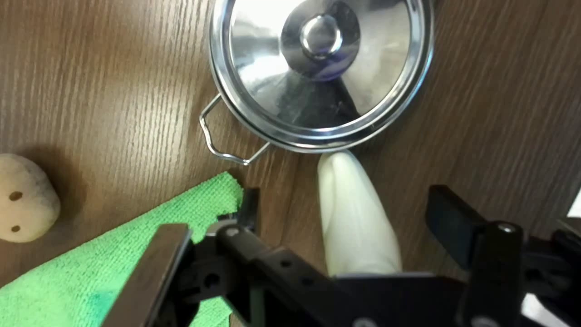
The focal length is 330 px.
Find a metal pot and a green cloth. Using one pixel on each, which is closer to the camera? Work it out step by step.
Metal pot: at (319, 60), depth ~ 14.9 cm
Green cloth: at (63, 294), depth ~ 19.8 cm
Comparison: 14.9 < 19.8
Answer: metal pot
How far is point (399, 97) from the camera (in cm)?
15.3
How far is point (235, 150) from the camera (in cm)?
19.9
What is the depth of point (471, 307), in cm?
7.6
